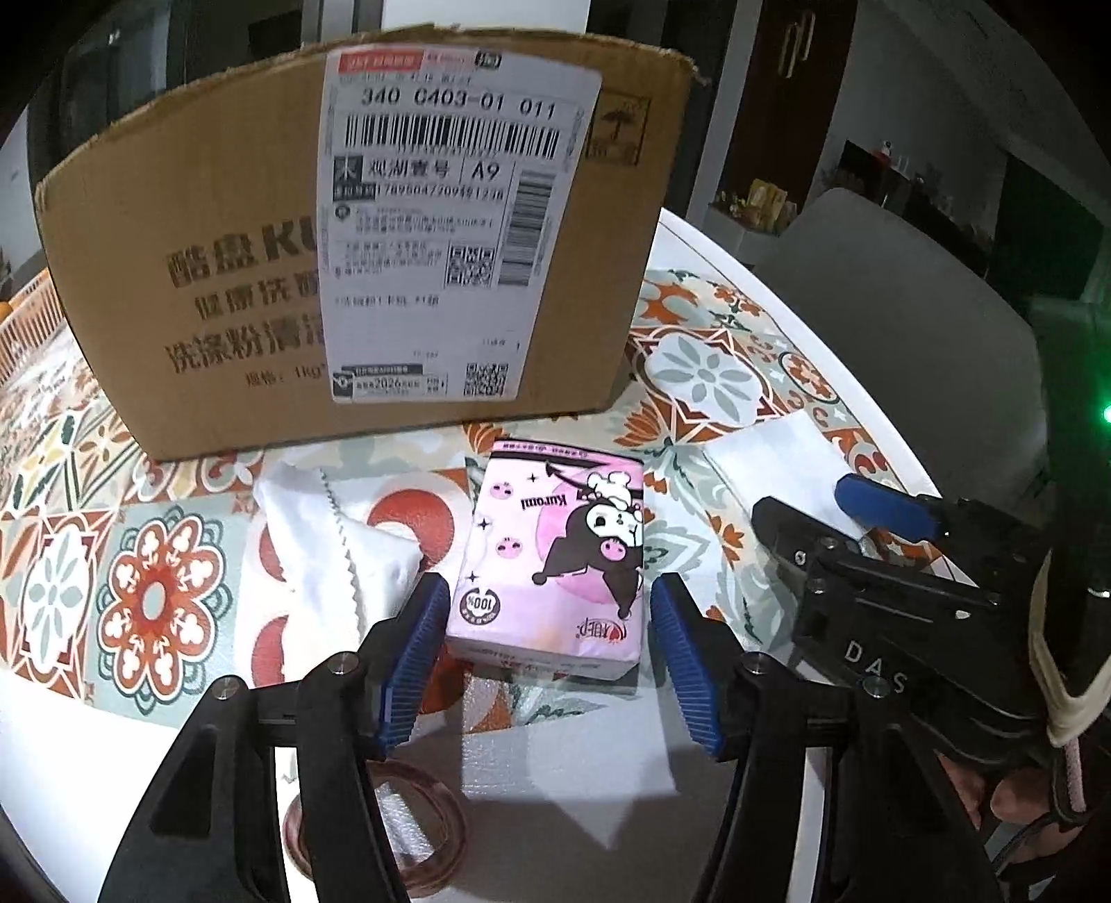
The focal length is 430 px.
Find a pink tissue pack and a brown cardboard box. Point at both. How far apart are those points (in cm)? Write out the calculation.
Pink tissue pack: pixel (549, 584), depth: about 10.7 cm
Brown cardboard box: pixel (241, 189), depth: about 7.6 cm
Offset in the image plane: about 13.9 cm
Depth offset = 10.7 - 7.6 = 3.1 cm
Distance = sqrt(offset in the image plane^2 + depth offset^2) = sqrt(13.9^2 + 3.1^2) = 14.2 cm
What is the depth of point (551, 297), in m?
0.137
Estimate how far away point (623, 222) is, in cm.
11.9
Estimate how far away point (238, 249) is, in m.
0.090
